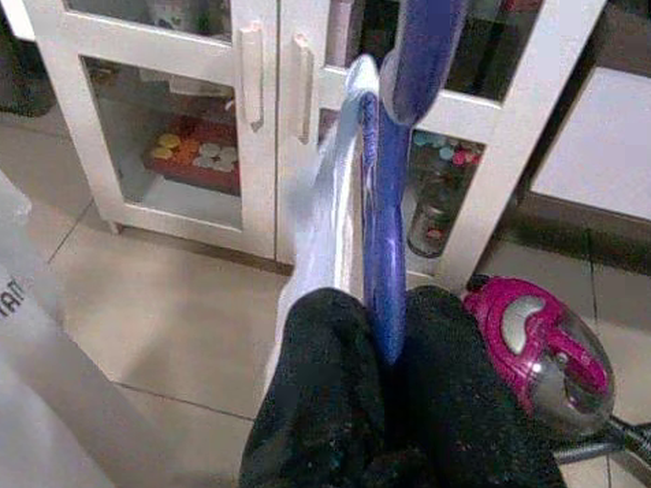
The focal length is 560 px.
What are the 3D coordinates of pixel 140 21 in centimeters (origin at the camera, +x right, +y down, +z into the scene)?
(-25.7, -30.9, 78.9)

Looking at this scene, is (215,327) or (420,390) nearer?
(420,390)

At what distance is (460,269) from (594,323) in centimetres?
35.1

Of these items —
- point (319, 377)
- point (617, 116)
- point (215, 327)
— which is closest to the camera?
point (319, 377)

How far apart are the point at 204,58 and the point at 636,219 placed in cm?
63.5

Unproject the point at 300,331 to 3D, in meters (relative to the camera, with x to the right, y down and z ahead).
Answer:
(-0.003, 0.012, 0.076)

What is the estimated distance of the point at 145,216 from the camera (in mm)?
1030

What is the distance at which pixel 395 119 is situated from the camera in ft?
0.230

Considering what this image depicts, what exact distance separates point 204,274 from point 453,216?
1.510ft

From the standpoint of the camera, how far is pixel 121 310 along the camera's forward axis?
3.163 ft

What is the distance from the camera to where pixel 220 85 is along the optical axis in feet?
2.577

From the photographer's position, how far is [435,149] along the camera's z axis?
80.0cm

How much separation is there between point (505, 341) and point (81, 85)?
736 mm

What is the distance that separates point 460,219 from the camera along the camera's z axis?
2.765ft

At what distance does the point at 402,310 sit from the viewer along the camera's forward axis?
0.079 m

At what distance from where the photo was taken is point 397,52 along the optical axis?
2.62 inches

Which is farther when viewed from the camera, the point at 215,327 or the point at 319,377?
the point at 215,327

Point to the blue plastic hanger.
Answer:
(416,30)
